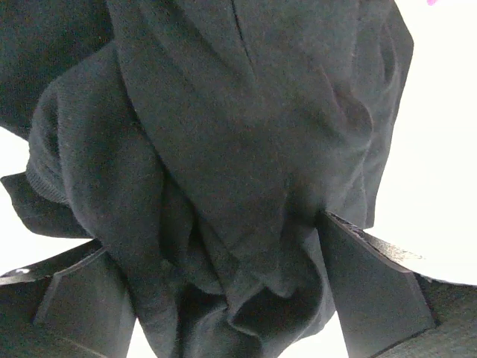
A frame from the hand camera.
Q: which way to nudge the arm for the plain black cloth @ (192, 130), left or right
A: left
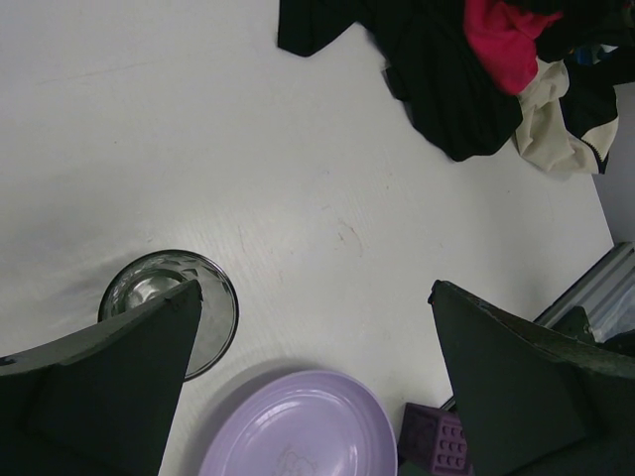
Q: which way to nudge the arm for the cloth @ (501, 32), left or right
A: right
